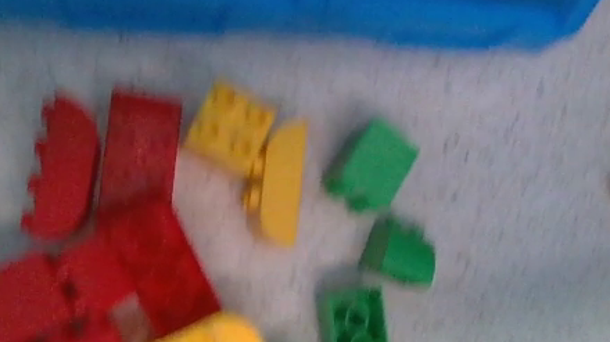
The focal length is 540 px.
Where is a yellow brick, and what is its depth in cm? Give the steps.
Position in the image: (228, 133)
Edge pixels: (214, 160), (247, 93)
Size in pixels = sqrt((247 - 214)**2 + (160 - 93)**2) = 75 px
Real size ~ 3.5 cm
Depth = focal length * real size / size in pixels = 540 * 3.5 / 75 = 25.2 cm
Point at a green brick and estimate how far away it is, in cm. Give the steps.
Position in the image: (369, 169)
Edge pixels: (346, 204), (397, 131)
Size in pixels = sqrt((397 - 346)**2 + (204 - 131)**2) = 89 px
Real size ~ 4.8 cm
Depth = focal length * real size / size in pixels = 540 * 4.8 / 89 = 29.1 cm
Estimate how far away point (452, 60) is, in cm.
33.8
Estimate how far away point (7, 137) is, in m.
0.246
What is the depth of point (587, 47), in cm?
38.1
